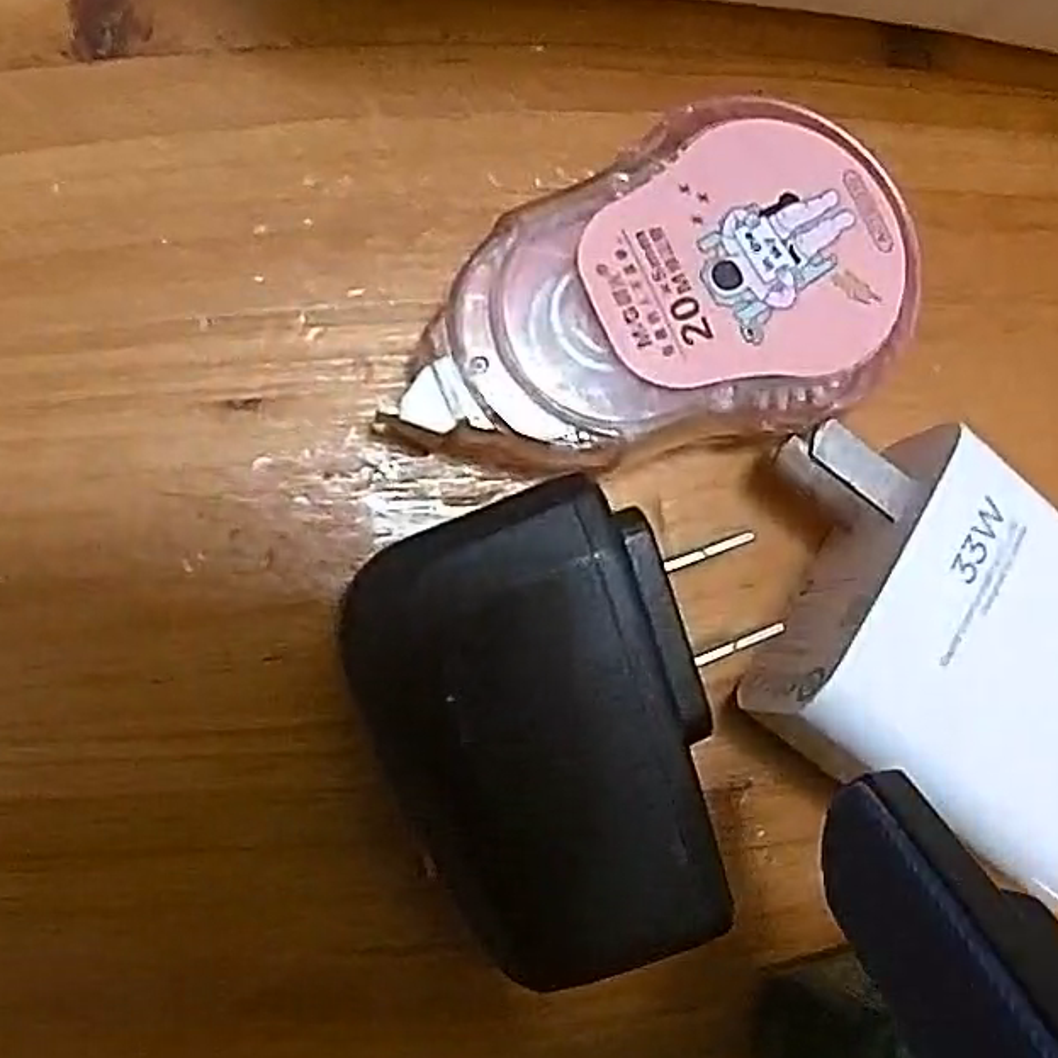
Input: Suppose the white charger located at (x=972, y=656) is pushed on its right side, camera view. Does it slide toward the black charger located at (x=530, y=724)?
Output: yes
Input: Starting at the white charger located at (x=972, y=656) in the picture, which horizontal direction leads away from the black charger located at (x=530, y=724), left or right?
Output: right
